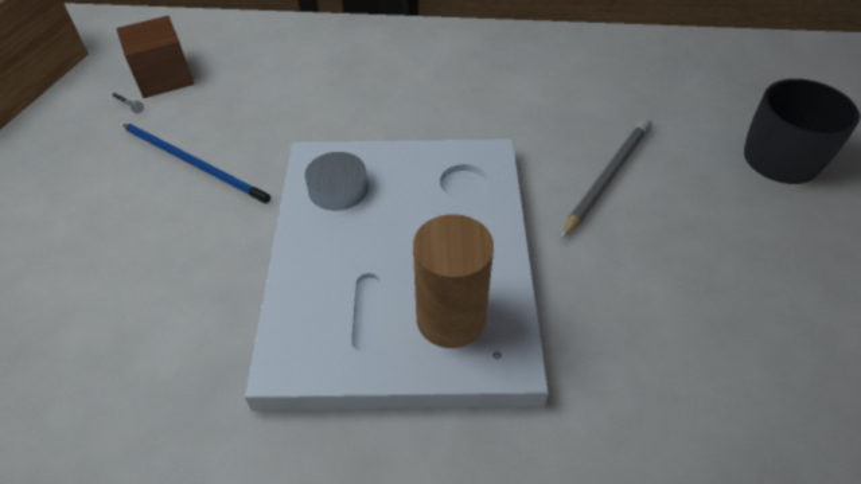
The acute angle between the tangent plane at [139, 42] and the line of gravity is 90 degrees.
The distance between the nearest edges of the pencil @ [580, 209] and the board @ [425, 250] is 0.9 inches.
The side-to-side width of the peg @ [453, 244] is 1.5 inches.
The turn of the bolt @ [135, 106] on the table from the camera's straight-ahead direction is 55 degrees.
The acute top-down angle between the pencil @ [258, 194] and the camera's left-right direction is 33 degrees.
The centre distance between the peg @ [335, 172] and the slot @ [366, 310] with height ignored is 3.9 inches.
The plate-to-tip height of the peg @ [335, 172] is 0.6 inches.
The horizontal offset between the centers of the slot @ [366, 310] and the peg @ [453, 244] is 1.9 inches.
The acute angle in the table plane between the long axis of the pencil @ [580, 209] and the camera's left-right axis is 55 degrees.
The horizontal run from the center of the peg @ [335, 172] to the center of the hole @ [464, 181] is 3.3 inches.
